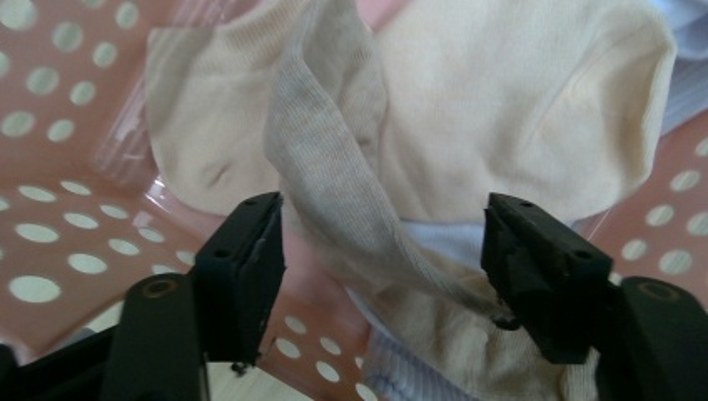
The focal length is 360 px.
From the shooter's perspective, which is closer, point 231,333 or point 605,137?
point 231,333

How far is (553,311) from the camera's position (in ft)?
0.23

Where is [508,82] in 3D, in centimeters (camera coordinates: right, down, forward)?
(5.1, -3.9, 12.0)

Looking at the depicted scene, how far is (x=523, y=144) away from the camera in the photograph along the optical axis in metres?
0.12

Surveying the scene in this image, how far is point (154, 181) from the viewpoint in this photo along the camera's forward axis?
0.474ft

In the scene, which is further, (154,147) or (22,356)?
(154,147)

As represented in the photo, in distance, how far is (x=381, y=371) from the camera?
0.12 m

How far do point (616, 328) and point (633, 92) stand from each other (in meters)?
0.10

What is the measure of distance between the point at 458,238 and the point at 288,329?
0.237 ft

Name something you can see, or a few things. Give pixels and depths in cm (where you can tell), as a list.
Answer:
- beige sock (334,157)
- pale ribbed cloth (443,243): 14.2 cm

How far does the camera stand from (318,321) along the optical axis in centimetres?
14.4

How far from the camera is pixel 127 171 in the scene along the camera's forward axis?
144mm

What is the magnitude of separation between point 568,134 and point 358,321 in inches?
4.18

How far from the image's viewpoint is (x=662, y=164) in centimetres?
14.1

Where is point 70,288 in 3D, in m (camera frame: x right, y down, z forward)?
(-0.069, 0.021, 0.087)

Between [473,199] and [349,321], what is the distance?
71mm

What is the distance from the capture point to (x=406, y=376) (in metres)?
0.12

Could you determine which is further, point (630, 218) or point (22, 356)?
point (630, 218)
